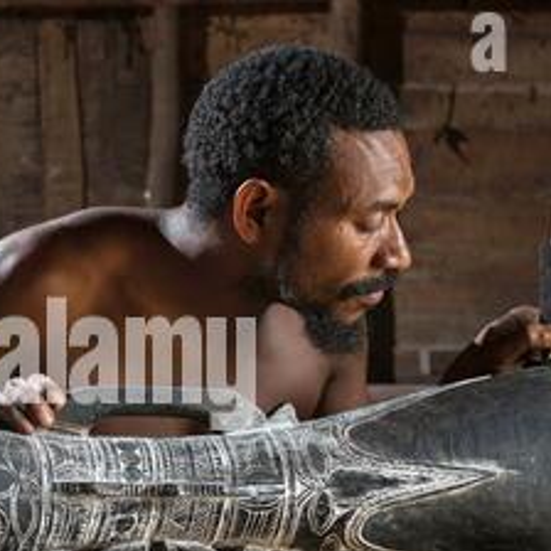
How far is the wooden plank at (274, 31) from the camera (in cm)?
466.4
